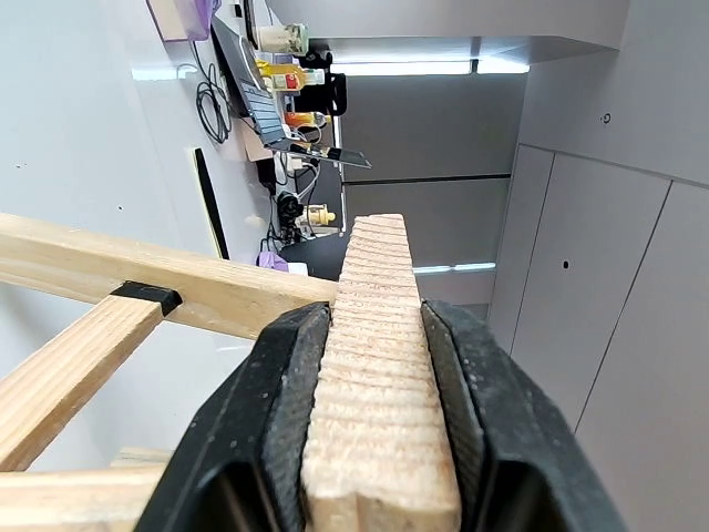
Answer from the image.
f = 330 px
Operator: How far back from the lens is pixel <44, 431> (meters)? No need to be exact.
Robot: The depth is 0.09 meters.
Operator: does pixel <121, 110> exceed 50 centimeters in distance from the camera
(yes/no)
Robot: No
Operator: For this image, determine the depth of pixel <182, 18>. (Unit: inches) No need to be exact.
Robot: Its depth is about 16 inches.
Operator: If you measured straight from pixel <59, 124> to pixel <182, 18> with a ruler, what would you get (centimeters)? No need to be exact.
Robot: The distance is about 27 centimeters.
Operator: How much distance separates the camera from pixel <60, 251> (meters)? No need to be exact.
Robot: Maybe 0.14 meters.
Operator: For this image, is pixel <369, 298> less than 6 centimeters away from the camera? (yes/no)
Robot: No
